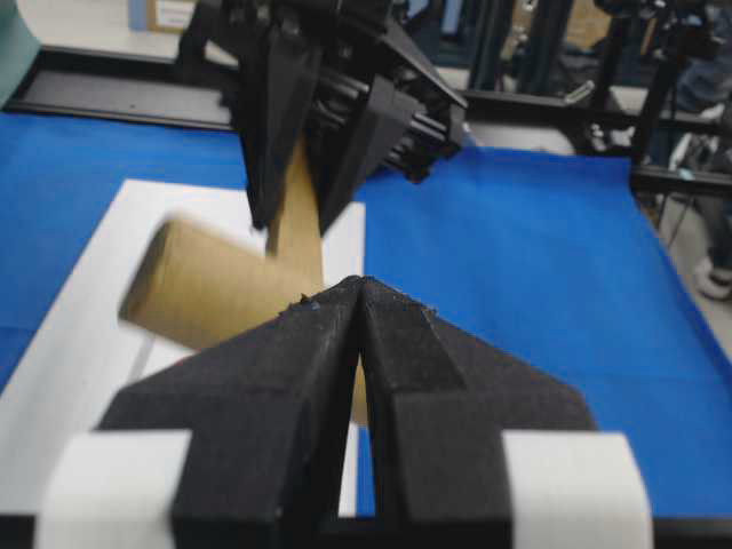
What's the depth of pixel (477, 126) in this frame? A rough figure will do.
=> ~872 mm
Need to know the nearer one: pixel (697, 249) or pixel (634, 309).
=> pixel (634, 309)
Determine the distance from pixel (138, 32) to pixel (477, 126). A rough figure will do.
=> ~2633 mm
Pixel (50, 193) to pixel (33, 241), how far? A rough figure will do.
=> ~67 mm
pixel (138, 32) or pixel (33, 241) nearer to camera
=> pixel (33, 241)
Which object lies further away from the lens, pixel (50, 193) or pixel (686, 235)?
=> pixel (686, 235)
